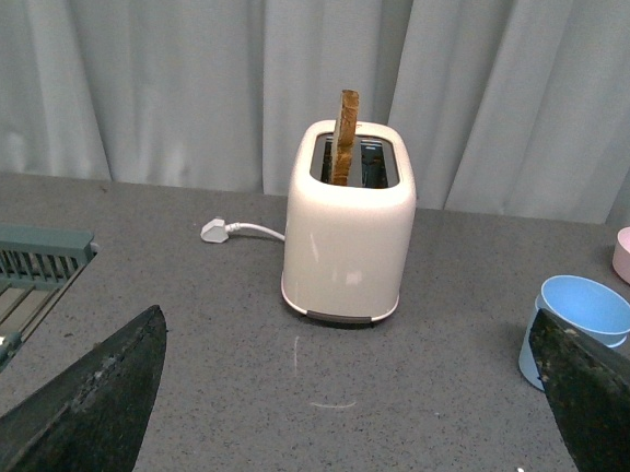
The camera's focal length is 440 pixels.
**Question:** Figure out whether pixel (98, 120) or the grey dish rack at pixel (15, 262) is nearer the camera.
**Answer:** For the grey dish rack at pixel (15, 262) versus pixel (98, 120), closer to the camera is the grey dish rack at pixel (15, 262).

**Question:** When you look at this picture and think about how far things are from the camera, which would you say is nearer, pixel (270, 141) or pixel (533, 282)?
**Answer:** Of pixel (270, 141) and pixel (533, 282), the one in front from the camera's view is pixel (533, 282).

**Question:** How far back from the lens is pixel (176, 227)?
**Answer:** The camera depth at pixel (176, 227) is 63.9 cm.

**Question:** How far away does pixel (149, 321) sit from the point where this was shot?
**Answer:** The z-distance from the camera to pixel (149, 321) is 8.9 cm.

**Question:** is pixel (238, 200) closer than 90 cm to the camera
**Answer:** yes

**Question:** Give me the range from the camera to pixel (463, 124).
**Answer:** The image puts pixel (463, 124) at a depth of 65.8 cm.

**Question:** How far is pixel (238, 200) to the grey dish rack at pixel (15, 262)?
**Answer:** Between pixel (238, 200) and the grey dish rack at pixel (15, 262), the distance is 33.2 cm.

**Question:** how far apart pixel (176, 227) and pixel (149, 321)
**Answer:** In the real scene, pixel (176, 227) and pixel (149, 321) are separated by 57.6 cm, point to point.

